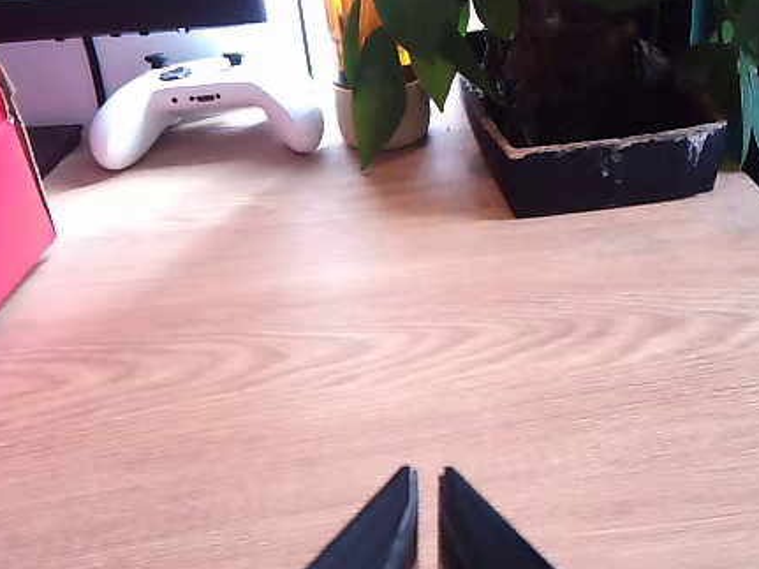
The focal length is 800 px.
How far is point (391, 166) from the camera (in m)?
0.52
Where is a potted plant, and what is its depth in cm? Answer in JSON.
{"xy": [589, 120], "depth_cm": 49.8}
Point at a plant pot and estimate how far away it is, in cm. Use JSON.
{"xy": [668, 164], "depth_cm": 43.2}
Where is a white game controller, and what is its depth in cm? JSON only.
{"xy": [169, 94], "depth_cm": 54.5}
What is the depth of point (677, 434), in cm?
30.1
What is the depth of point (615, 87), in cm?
49.7
